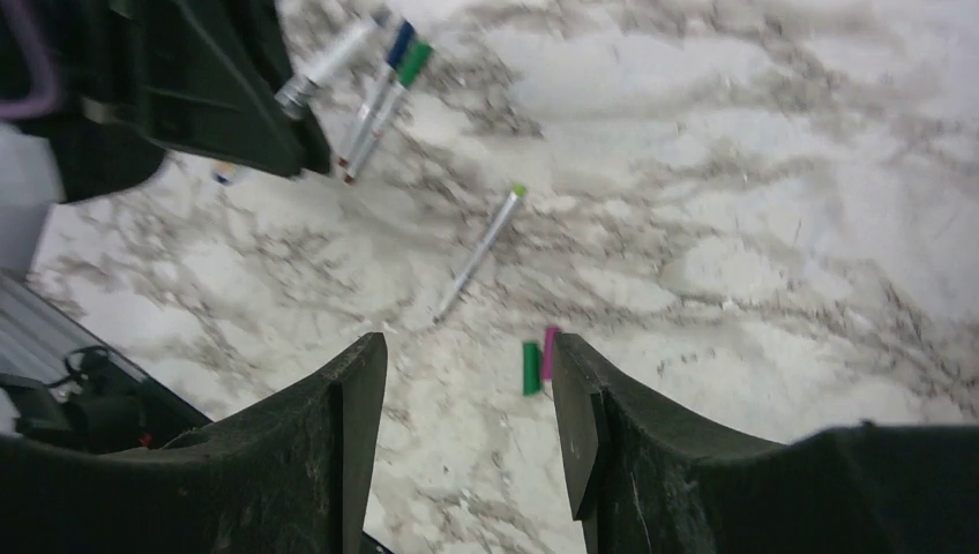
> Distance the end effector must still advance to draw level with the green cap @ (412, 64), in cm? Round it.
34 cm.
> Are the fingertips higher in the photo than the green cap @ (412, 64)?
No.
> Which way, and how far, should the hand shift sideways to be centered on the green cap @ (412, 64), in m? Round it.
0.06 m left.
